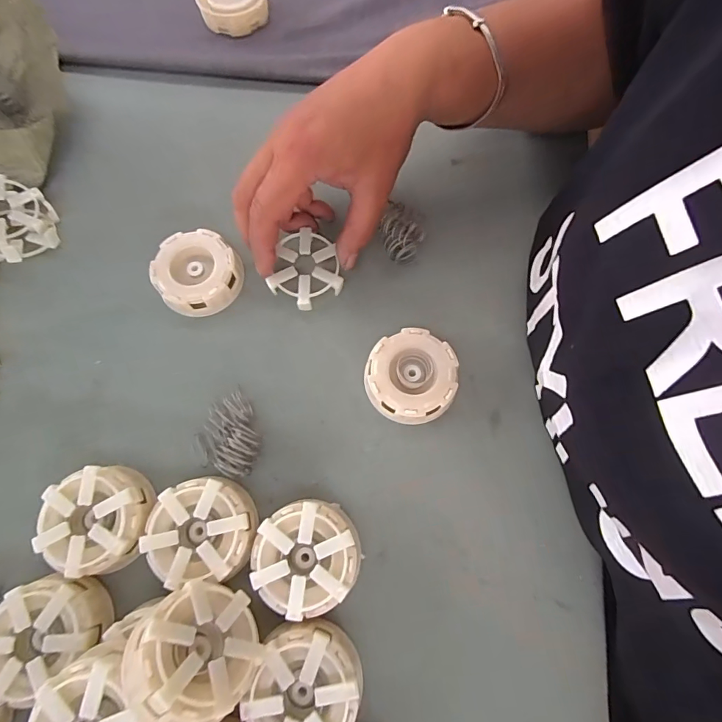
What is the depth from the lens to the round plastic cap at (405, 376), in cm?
28.9
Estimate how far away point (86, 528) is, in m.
0.242
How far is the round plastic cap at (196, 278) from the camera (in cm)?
31.2
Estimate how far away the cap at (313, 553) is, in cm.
25.2
